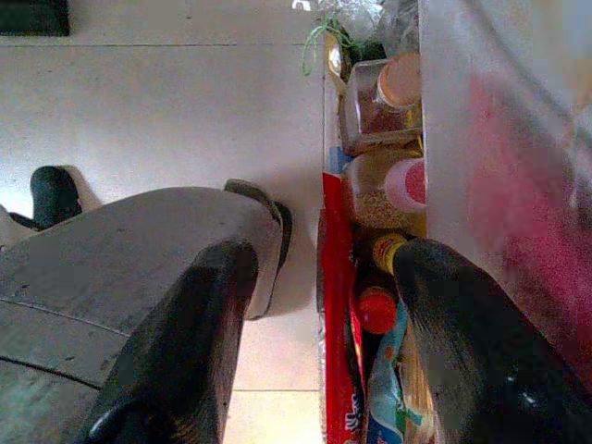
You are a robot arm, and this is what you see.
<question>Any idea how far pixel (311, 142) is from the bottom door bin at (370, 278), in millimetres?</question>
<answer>297 millimetres.</answer>
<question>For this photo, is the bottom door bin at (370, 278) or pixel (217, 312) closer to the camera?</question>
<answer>Pixel (217, 312).</answer>
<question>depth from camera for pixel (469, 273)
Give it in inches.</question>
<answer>3.0 inches.</answer>
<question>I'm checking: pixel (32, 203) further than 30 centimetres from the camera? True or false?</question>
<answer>True.</answer>
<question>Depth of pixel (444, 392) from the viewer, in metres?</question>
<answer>0.075 metres.</answer>
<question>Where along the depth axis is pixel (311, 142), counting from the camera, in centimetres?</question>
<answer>61.3 centimetres.</answer>
